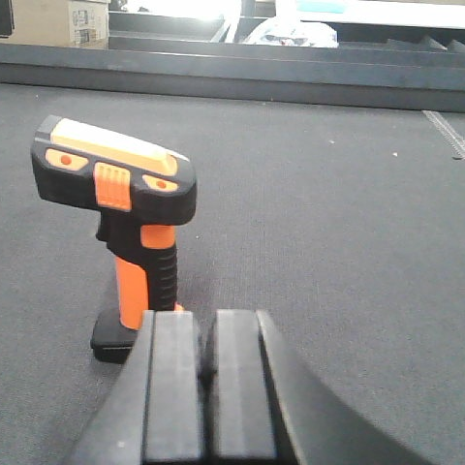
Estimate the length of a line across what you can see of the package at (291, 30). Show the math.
Real span ~ 26.9 cm
Endpoints: (253, 29), (336, 33)
Span in the image = sqrt((336 - 253)**2 + (33 - 29)**2) = 83 px
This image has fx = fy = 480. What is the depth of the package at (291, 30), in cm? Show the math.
Distance from the camera = focal length * real span / span in the image = 480 * 26.9 / 83 = 155.6 cm
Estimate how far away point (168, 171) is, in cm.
30.1
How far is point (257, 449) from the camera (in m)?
0.07
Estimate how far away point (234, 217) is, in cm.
56.2
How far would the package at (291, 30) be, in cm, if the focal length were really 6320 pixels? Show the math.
Distance from the camera = focal length * real span / span in the image = 6320 * 26.9 / 83 = 2048.3 cm
